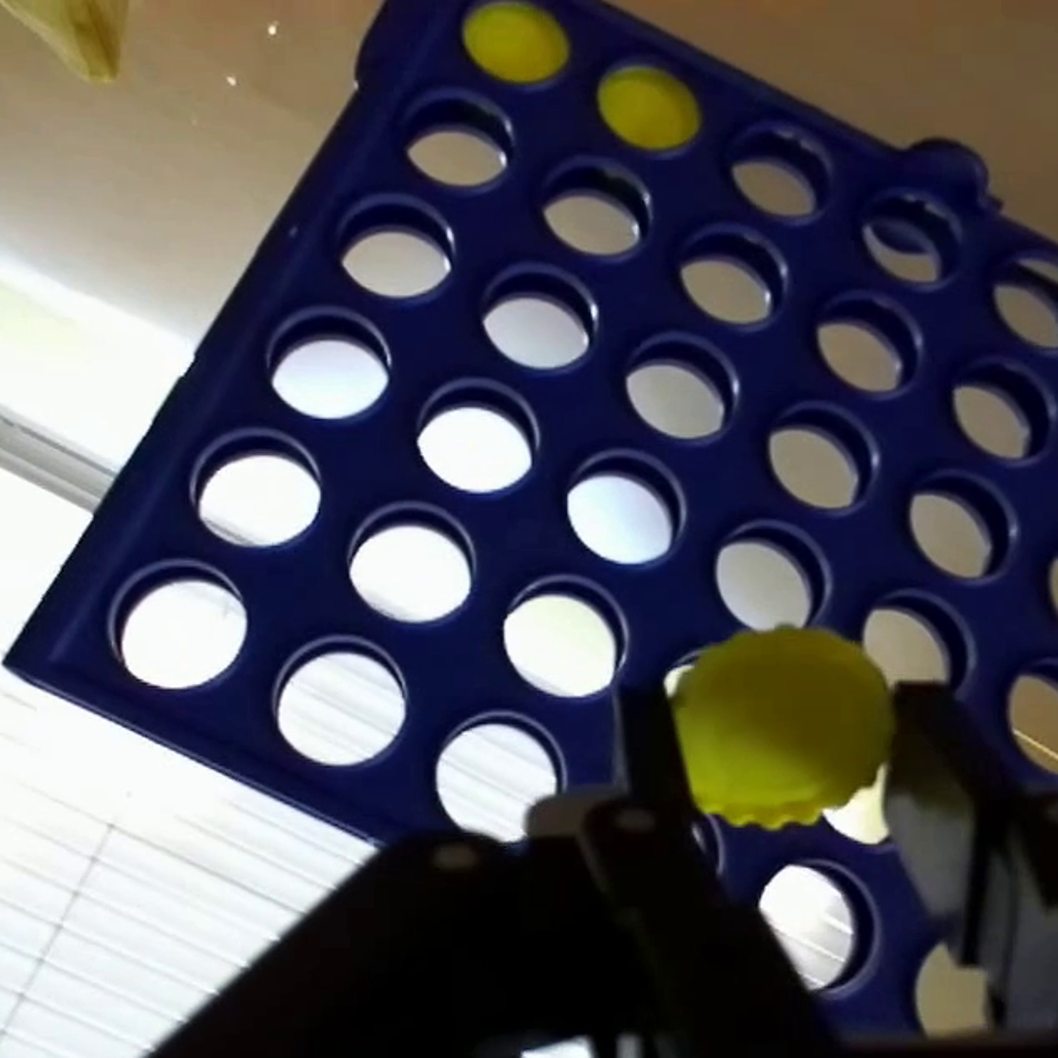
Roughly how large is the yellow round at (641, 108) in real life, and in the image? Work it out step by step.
True size: about 2.4 cm
Opposite edges: (599, 108), (698, 108)
Size in pixels = 698 - 599 = 99 px
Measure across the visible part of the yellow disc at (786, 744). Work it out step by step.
True size: about 2.6 cm
Opposite edges: (773, 630), (795, 820)
Size in pixels = sqrt((795 - 773)^2 + (820 - 630)^2) = 191 px
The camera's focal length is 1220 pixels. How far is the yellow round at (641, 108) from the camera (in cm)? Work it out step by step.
Distance from the camera = focal length * true size / size in pixels = 1220 * 2.4 / 99 = 29.6 cm
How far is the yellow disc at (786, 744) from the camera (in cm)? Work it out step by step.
Distance from the camera = focal length * true size / size in pixels = 1220 * 2.6 / 191 = 16.6 cm
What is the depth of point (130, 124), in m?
0.526
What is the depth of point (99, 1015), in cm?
72.6
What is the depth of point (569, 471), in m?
0.260
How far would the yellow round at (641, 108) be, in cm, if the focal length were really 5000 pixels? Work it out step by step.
Distance from the camera = focal length * true size / size in pixels = 5000 * 2.4 / 99 = 121.2 cm
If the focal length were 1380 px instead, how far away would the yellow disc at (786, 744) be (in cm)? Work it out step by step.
Distance from the camera = focal length * true size / size in pixels = 1380 * 2.6 / 191 = 18.8 cm
